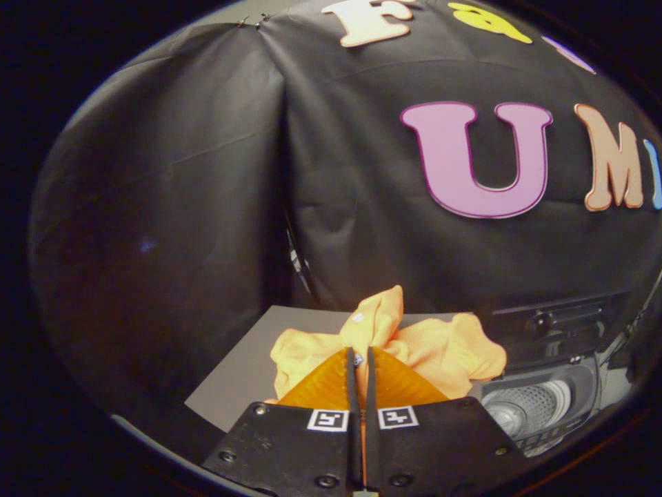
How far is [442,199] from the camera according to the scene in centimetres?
43.1

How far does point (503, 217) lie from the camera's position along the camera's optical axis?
38.3 cm

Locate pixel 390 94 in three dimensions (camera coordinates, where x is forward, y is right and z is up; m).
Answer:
(0.365, 0.110, 0.382)

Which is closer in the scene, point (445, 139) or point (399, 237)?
point (445, 139)

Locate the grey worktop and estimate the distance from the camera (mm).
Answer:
[241,379], 258 mm

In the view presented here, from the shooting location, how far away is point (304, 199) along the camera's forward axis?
0.530 metres

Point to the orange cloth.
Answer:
(427, 348)

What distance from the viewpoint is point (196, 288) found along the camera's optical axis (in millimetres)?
391

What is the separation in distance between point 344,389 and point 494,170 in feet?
1.622

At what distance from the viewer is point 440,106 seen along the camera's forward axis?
1.084 feet

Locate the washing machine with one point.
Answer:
[530,407]

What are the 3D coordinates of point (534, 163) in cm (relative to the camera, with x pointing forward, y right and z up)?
(28.8, 40.5, 21.2)

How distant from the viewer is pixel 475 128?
323 millimetres

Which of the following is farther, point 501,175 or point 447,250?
point 447,250

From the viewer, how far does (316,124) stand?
1.466 ft

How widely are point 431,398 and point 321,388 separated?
5.0 centimetres

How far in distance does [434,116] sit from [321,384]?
0.508m

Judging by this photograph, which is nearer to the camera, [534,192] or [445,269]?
[534,192]

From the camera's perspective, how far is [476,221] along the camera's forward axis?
1.373ft

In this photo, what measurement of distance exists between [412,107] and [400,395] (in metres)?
0.518
